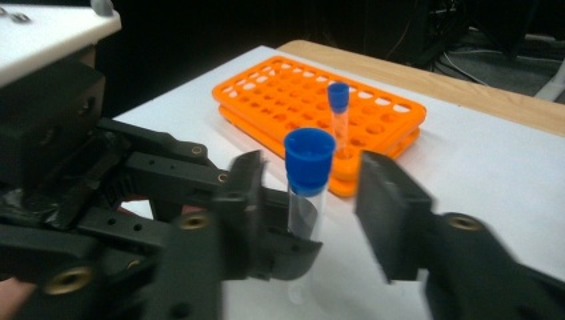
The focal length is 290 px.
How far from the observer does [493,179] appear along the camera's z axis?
269mm

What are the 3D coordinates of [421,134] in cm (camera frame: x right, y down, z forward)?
(16.0, -2.9, 33.0)

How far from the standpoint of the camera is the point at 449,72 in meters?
1.59

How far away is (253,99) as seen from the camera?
35.2 centimetres

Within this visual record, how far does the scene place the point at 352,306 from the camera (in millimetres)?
208

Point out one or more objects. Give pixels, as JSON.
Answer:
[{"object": "blue cap", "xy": [308, 156]}]

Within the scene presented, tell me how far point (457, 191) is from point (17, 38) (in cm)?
30.9

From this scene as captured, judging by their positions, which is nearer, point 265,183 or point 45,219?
point 45,219

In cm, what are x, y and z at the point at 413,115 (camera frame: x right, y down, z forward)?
(12.8, -4.3, 28.0)

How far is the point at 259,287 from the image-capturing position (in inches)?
9.02

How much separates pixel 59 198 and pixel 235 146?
0.876 ft

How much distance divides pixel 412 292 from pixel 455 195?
105 millimetres

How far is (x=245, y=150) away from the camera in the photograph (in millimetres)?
360

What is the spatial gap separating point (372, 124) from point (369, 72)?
0.808 feet

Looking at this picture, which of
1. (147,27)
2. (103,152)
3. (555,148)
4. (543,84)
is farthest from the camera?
(543,84)

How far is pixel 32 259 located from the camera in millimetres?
93

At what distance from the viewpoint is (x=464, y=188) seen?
10.47 inches

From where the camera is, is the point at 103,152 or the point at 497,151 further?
the point at 497,151
